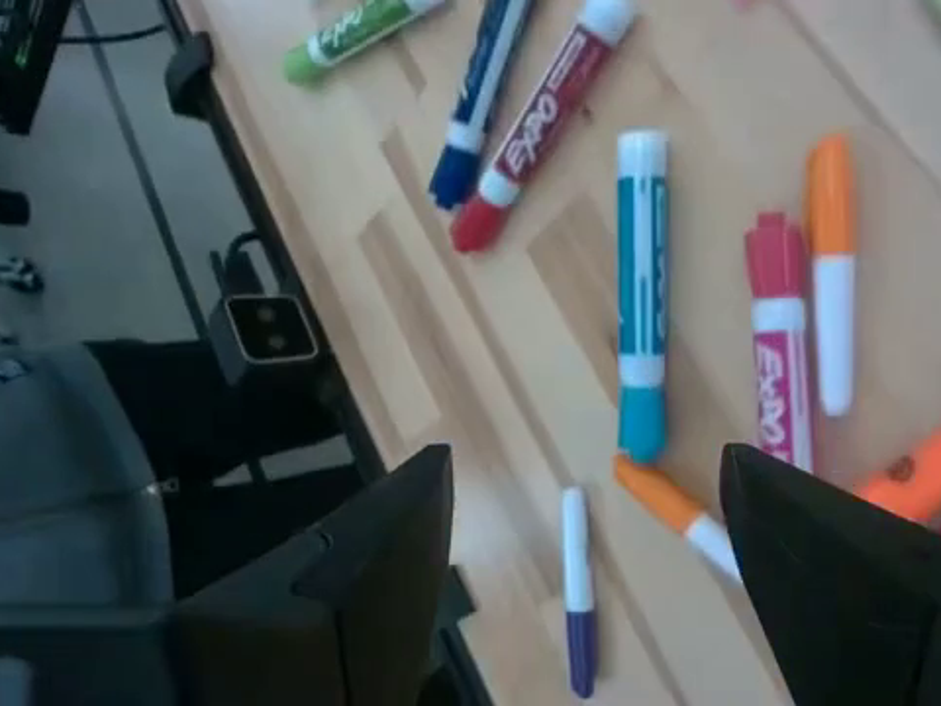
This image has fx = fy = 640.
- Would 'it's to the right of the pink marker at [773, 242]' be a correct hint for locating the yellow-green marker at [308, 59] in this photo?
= no
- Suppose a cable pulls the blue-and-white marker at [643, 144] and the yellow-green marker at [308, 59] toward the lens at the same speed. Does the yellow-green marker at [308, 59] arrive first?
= no
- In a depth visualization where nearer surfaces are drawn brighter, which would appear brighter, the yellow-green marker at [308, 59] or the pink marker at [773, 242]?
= the pink marker
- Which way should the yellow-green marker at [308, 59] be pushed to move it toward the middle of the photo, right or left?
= right
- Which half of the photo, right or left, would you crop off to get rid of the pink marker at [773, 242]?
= right
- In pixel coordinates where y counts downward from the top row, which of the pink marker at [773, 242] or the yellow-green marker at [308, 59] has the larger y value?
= the pink marker
